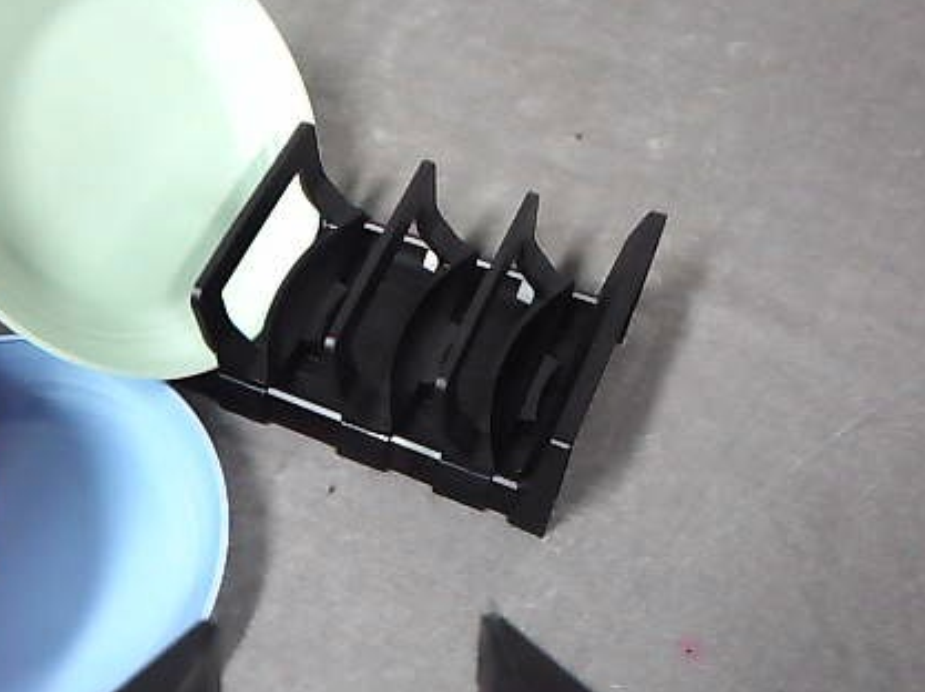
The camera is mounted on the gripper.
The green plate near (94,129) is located 371 mm from the end effector's fingertips.
